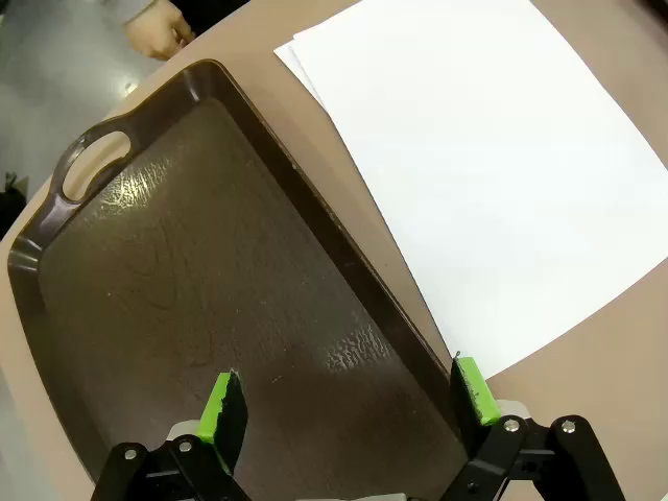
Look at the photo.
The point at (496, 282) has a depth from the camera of 23.6 centimeters.
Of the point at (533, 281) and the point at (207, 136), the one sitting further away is the point at (207, 136).
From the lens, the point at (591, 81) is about 24.3 centimeters away.
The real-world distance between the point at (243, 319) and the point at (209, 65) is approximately 20.0 centimeters.
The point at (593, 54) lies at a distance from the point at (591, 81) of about 3.5 centimeters.
